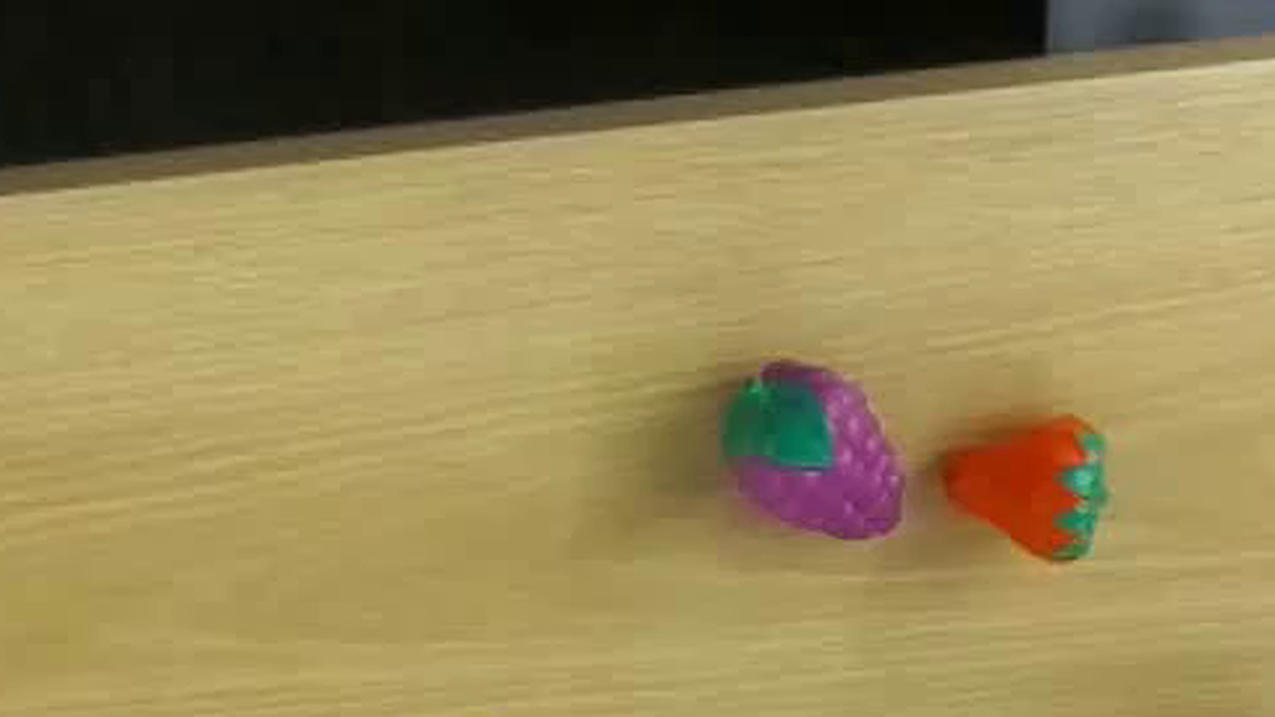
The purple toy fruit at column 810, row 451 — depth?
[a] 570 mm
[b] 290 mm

[a]

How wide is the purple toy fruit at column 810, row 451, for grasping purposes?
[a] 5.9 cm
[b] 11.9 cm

[a]

